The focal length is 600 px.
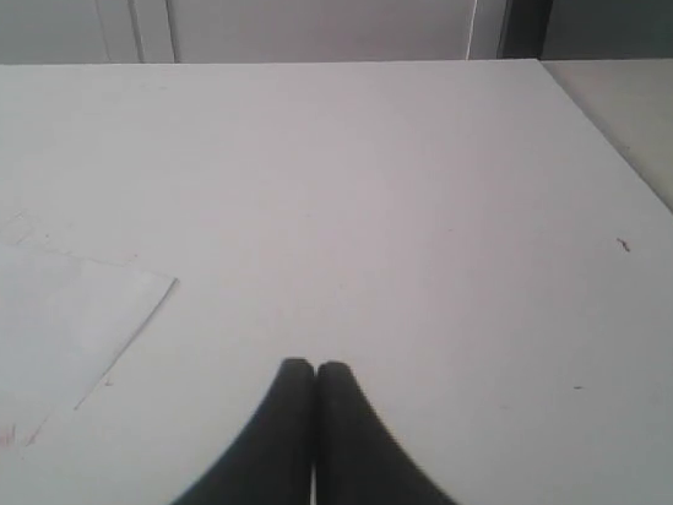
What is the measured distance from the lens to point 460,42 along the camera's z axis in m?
0.778

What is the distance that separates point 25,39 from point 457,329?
68.2 centimetres

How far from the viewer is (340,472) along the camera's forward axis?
76 mm

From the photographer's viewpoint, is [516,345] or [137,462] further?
[516,345]

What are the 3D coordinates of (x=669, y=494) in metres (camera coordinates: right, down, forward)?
(0.145, 0.105, 0.273)

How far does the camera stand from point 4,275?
393 millimetres

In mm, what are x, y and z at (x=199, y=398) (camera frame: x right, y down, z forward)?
(-71, 76, 313)

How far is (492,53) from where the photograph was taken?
80.0 cm

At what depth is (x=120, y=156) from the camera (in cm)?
51.7

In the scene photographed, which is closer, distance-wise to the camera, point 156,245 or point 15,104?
point 156,245

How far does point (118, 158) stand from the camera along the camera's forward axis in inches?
20.30

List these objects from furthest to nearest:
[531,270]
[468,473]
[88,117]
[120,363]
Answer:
[88,117]
[531,270]
[120,363]
[468,473]

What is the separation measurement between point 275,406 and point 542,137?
0.498 m

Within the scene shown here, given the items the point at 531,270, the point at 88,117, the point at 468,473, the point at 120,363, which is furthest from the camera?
the point at 88,117

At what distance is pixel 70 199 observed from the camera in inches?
18.33

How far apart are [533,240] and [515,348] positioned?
0.347 ft

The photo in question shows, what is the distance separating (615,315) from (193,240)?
27.4cm

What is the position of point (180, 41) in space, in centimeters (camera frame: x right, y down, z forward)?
(-19.9, -27.0, 76.5)

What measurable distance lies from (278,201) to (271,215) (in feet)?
0.062

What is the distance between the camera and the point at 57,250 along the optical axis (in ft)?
1.360

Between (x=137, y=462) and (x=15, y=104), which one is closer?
(x=137, y=462)

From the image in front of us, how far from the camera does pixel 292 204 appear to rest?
0.457m

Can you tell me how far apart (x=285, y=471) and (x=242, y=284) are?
1.025ft
